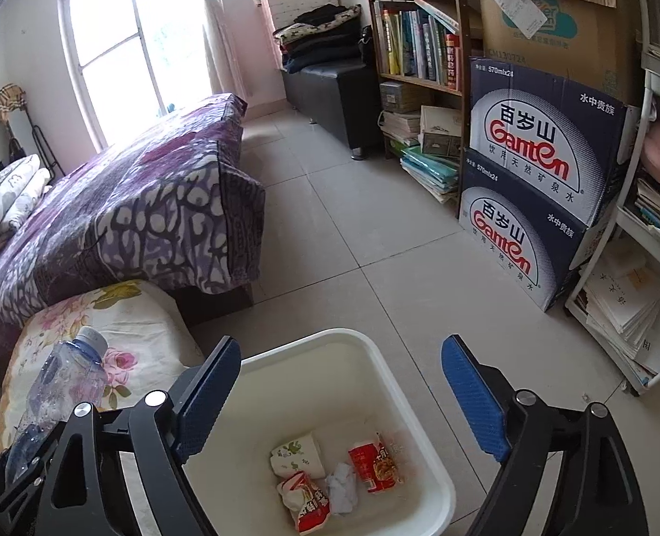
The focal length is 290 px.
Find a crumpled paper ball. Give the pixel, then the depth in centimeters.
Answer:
(343, 491), 32.9 centimeters

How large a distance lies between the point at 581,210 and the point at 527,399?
1.659ft

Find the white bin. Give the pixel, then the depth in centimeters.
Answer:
[390, 380], 23.8 centimeters

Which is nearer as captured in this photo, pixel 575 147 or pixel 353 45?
pixel 575 147

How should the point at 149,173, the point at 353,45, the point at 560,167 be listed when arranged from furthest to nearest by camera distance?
the point at 353,45 → the point at 149,173 → the point at 560,167

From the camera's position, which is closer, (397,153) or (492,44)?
(492,44)

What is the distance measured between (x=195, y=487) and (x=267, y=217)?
86.7 cm

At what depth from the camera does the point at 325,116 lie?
1235mm

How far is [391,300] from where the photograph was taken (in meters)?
0.632

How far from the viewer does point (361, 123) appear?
1.020 m

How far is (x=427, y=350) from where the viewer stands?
0.529 metres

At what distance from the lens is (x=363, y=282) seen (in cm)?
68.3

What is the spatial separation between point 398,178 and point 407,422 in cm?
93.5

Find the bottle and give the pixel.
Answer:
(64, 380)

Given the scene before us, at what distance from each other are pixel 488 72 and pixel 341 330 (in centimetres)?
57.9

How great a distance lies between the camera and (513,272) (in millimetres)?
590

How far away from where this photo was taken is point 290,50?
1294mm

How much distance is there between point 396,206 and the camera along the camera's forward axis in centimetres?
88.3

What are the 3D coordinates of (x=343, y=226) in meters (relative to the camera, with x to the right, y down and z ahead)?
(0.040, -0.125, 0.855)

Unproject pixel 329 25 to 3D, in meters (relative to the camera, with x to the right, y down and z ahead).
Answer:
(-0.025, -1.383, 1.207)

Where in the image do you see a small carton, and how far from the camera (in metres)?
[296,459], 0.383 metres
